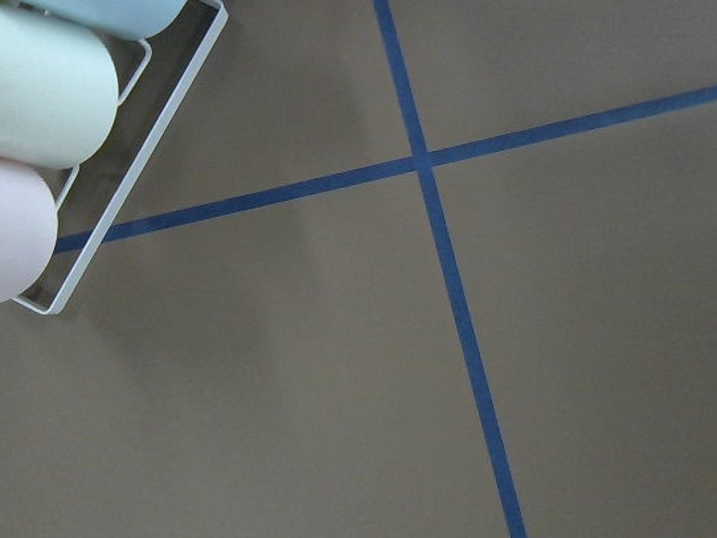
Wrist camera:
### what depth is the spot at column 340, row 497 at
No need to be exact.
Approximately 37 centimetres.

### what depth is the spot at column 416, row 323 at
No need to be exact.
Approximately 38 centimetres.

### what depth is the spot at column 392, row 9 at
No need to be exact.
Approximately 40 centimetres.

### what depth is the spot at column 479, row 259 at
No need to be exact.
Approximately 38 centimetres.

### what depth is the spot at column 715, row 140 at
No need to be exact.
Approximately 38 centimetres.

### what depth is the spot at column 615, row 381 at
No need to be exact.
Approximately 37 centimetres.

